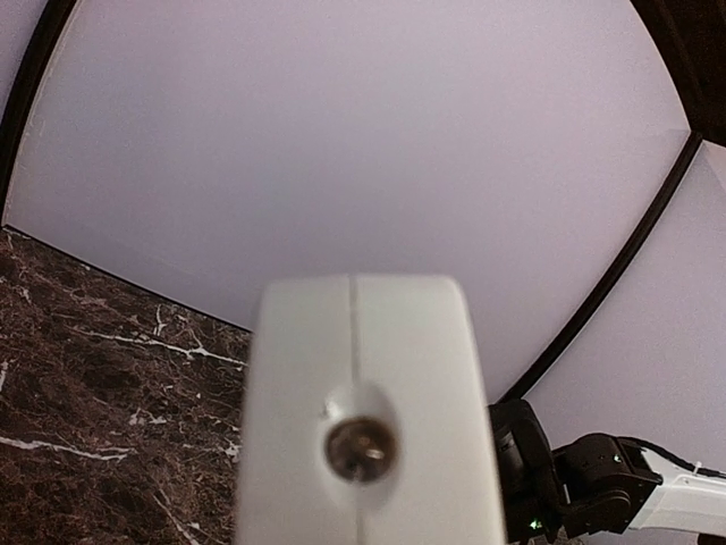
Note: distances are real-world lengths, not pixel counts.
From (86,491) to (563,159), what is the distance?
85.6cm

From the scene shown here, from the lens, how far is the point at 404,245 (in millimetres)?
650

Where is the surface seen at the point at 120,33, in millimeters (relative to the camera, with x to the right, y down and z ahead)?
(-304, -314, 377)

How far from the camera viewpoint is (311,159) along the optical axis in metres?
0.538

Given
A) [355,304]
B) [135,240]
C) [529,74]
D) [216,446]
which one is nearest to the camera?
[355,304]

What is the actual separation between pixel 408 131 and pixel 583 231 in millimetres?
491

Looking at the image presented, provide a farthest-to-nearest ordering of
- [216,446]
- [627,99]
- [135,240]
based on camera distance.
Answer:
1. [627,99]
2. [135,240]
3. [216,446]

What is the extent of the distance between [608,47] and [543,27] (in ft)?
0.587

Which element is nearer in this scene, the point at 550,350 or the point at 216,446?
the point at 216,446

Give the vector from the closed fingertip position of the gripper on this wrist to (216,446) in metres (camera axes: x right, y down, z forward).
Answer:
(-0.153, 0.135, 0.290)

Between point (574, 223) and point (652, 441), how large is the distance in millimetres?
515

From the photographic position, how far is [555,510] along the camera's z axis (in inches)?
2.40

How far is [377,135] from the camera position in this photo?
0.546 metres

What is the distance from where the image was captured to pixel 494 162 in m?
0.619

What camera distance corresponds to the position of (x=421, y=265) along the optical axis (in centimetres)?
68.0

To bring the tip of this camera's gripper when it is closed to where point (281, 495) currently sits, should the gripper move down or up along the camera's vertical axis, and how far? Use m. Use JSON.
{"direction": "up", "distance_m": 0.019}

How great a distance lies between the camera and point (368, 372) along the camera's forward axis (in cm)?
6.5

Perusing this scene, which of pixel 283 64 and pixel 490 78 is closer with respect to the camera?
pixel 283 64

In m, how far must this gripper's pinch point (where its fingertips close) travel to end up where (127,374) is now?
0.397

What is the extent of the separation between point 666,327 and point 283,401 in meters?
0.964

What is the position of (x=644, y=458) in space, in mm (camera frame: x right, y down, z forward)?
(247, 156, 240)

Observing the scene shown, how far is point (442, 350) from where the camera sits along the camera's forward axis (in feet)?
0.222

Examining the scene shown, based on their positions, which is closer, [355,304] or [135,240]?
[355,304]

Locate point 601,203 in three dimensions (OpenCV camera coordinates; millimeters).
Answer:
(555, -157, 740)

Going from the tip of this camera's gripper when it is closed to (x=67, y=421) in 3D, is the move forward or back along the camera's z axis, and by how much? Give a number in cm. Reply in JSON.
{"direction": "forward", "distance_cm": 19.1}

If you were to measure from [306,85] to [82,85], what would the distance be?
0.316 metres

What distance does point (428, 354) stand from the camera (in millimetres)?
67
